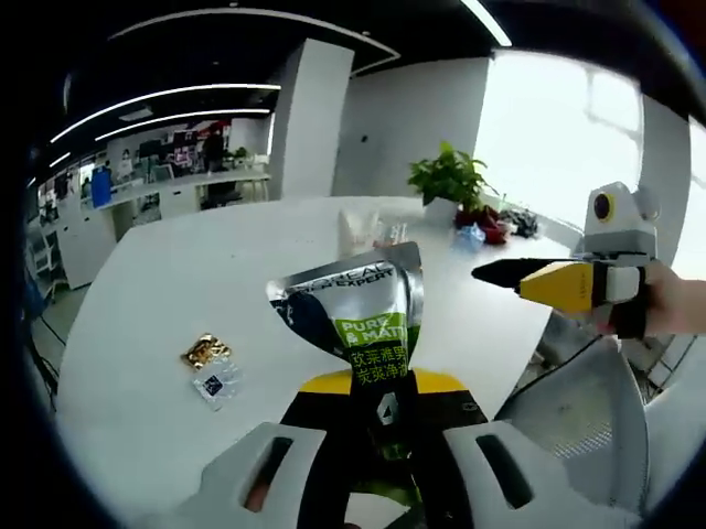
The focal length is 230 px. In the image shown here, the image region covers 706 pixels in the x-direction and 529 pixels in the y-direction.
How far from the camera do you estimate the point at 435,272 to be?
58.4cm

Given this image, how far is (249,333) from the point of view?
1.014ft

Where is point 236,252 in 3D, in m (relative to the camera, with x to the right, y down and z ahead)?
(-0.361, -0.047, 0.526)

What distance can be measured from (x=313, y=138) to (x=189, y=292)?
8.751 ft

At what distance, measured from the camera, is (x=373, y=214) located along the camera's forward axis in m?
0.292

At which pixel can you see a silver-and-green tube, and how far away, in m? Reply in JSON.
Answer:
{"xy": [359, 314], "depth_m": 0.098}

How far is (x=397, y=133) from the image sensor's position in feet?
8.667

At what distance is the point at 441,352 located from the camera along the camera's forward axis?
0.338m

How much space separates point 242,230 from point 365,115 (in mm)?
3124

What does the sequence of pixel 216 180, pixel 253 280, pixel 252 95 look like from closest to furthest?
pixel 253 280, pixel 216 180, pixel 252 95

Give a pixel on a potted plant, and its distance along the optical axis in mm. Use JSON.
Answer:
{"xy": [447, 182], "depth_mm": 864}

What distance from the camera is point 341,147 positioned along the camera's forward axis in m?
3.343

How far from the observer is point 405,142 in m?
2.602

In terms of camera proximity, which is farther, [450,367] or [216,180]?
[216,180]

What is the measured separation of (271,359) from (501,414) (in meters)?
0.322

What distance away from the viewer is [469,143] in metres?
2.063

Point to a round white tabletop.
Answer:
(166,309)

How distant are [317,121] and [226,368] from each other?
9.408 ft

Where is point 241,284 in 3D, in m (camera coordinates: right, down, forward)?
(-0.270, 0.028, 0.411)

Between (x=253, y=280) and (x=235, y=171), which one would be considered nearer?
(x=253, y=280)
